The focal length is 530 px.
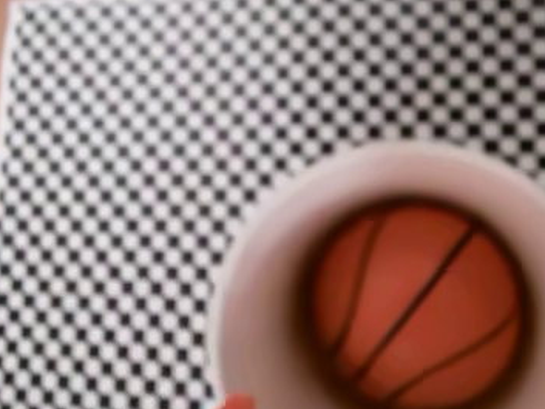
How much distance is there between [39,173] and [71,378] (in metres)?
0.089

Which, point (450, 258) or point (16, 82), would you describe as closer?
point (450, 258)

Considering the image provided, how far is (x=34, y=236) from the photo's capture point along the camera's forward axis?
0.249 m

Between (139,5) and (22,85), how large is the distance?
67mm

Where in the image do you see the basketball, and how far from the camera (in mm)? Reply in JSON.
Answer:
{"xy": [417, 309], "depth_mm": 201}

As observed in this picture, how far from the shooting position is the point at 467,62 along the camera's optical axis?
0.664 feet

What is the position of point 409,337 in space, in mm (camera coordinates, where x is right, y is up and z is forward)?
(51, -49, 201)

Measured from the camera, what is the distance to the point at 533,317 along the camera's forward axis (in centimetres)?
17.7

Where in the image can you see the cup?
(270, 386)

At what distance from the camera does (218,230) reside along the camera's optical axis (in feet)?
0.745

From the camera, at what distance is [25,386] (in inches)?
9.68

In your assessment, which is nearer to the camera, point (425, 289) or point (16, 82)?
point (425, 289)

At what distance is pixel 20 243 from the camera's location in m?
0.251

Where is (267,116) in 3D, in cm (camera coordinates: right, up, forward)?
(-0.2, 3.7, 22.3)

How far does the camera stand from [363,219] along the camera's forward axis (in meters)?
0.205

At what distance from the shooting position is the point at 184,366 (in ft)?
0.750

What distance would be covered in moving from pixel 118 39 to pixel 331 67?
100mm

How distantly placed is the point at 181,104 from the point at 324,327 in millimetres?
111
